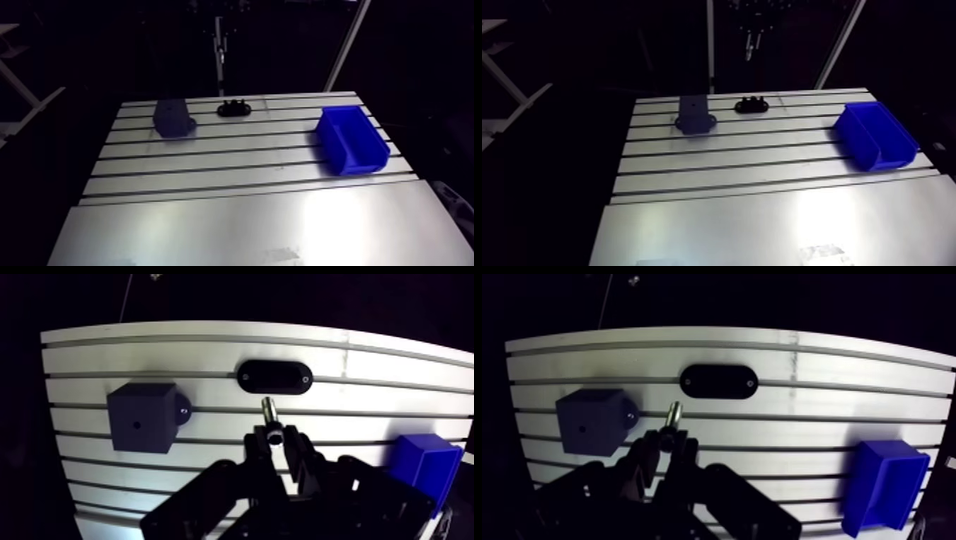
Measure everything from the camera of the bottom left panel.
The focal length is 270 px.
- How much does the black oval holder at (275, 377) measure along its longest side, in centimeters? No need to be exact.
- 10 cm
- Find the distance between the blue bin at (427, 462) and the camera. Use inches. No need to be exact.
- 16 in
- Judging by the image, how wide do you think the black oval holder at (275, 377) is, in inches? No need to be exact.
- 2 in
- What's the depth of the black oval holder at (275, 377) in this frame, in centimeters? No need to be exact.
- 35 cm
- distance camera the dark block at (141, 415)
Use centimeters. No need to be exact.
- 31 cm
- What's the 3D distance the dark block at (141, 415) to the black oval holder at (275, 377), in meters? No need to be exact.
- 0.18 m
